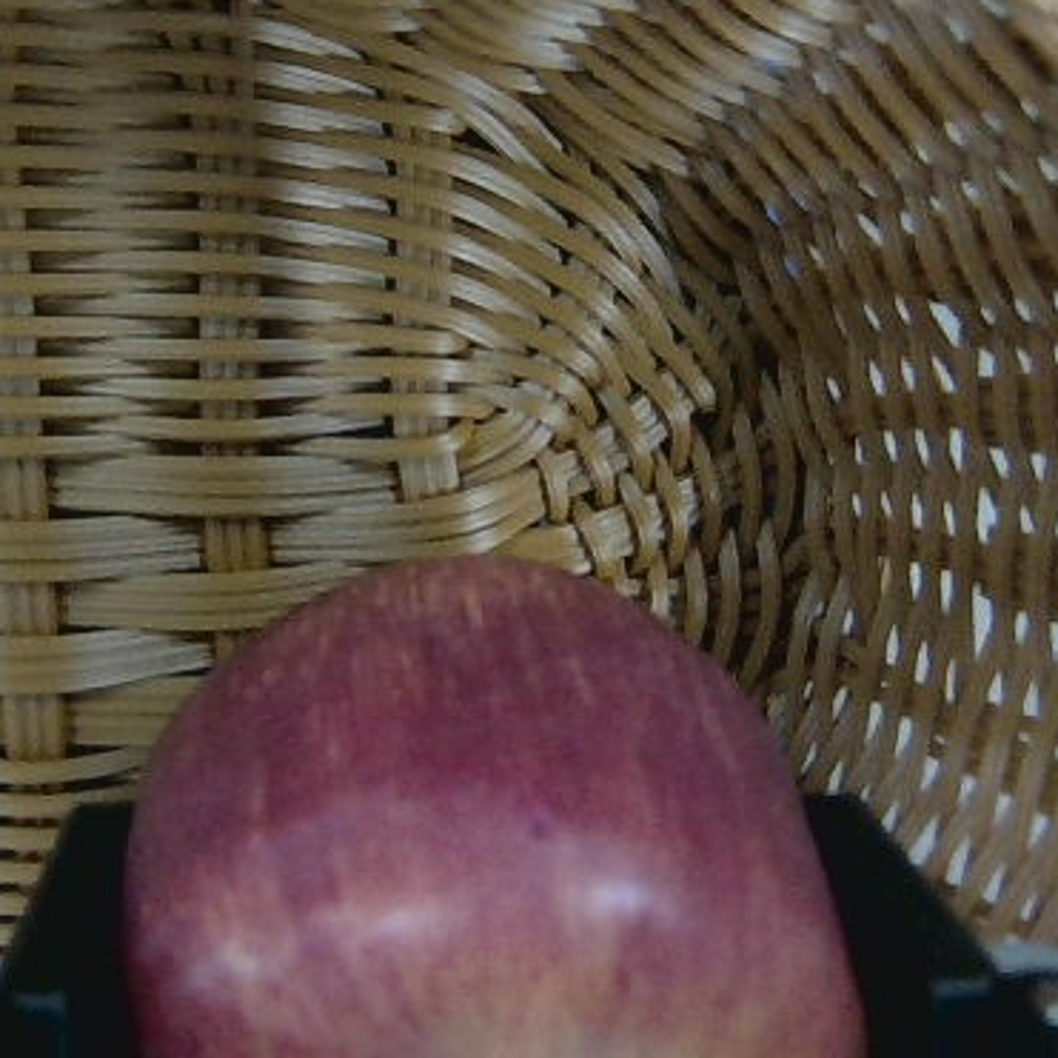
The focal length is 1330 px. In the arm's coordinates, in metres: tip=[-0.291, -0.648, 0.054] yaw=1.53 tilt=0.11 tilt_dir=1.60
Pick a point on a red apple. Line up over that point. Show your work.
Red apple: pixel (486, 834)
Spot straight below the gripper: (412, 726)
Offset right in the image ~ -0.004 m
Offset up in the image ~ 0.022 m (measured in the arm's xy plane; from this camera angle, the point appears below the landing spot)
Image right, in the arm's axes = (cos(yaw), sin(yaw)) = (cos(1.53), sin(1.53)) = (0.041, 0.999)
Image up, in the arm's axes = (-sin(yaw), cos(yaw)) = (-0.999, 0.041)
Move = offset right * image right + offset up * image up = -0.004 * (0.041, 0.999) + 0.022 * (-0.999, 0.041) = (-0.022, -0.003) m
Goal = tip + move = (-0.291, -0.648) + (-0.022, -0.003) = (-0.313, -0.651) m
Distance to move = sqrt((-0.022)**2 + (-0.003)**2) = 0.022 m
Already lined up (within 0.02 m)? 0.022 >= 0.02, so no
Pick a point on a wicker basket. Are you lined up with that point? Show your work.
Wicker basket: pixel (18, 260)
Spot straight below the gripper: (412, 726)
Offset right in the image ~ -0.053 m
Offset up in the image ~ 0.072 m
Image right, in the arm's axes = (cos(yaw), sin(yaw)) = (cos(1.53), sin(1.53)) = (0.041, 0.999)
Image up, in the arm's axes = (-sin(yaw), cos(yaw)) = (-0.999, 0.041)
Move = offset right * image right + offset up * image up = -0.053 * (0.041, 0.999) + 0.072 * (-0.999, 0.041) = (-0.074, -0.050) m
Goal = tip + move = (-0.291, -0.648) + (-0.074, -0.050) = (-0.365, -0.698) m
Distance to move = sqrt((-0.074)**2 + (-0.050)**2) = 0.089 m
Lined up (within 0.02 m)? 0.089 >= 0.02, so no
